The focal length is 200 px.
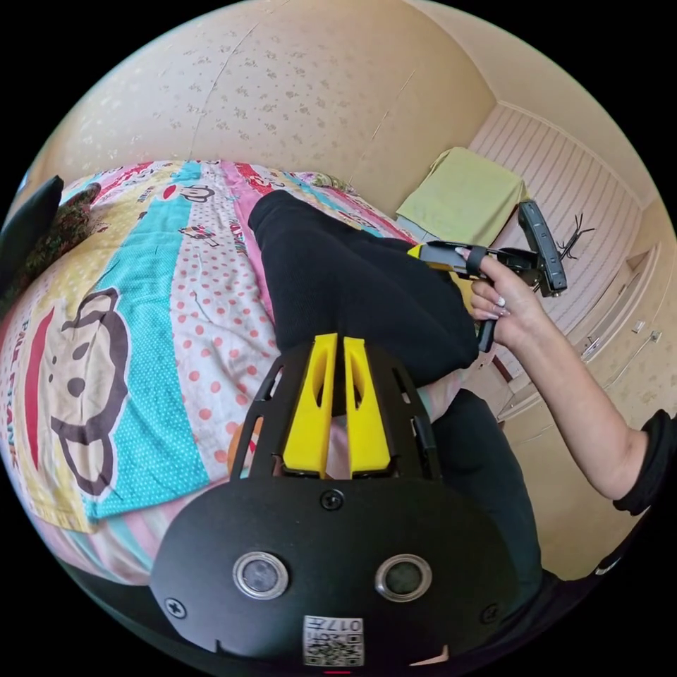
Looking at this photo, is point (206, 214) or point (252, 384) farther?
point (206, 214)

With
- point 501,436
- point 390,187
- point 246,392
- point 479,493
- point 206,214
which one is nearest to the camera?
point 246,392

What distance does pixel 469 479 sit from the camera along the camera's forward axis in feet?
0.779

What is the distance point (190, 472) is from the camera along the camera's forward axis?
0.101 meters

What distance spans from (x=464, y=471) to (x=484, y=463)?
1.54 inches

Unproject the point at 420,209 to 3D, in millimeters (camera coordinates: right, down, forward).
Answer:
(984, -1688, 2011)

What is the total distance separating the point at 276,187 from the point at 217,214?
63.8 centimetres

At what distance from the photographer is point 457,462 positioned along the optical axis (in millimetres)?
271

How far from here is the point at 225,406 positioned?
145mm

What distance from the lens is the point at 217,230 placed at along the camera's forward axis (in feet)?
1.176

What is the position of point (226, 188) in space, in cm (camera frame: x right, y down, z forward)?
(-45.4, -61.7, 55.8)

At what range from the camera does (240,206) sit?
19.10 inches

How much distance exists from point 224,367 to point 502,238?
2979 millimetres

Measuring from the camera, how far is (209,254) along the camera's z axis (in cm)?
28.7

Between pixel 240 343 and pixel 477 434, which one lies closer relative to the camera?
pixel 240 343

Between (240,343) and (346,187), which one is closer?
(240,343)

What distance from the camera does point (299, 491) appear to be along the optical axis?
0.048 meters

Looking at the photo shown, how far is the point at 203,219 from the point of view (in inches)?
14.33

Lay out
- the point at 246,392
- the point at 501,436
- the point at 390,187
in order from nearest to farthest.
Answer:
the point at 246,392 < the point at 501,436 < the point at 390,187

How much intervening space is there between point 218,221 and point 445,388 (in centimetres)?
64.0

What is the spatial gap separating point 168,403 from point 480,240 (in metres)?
2.658

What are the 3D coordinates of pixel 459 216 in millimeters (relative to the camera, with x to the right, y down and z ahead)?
(1343, -1467, 1738)

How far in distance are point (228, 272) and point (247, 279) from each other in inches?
1.43
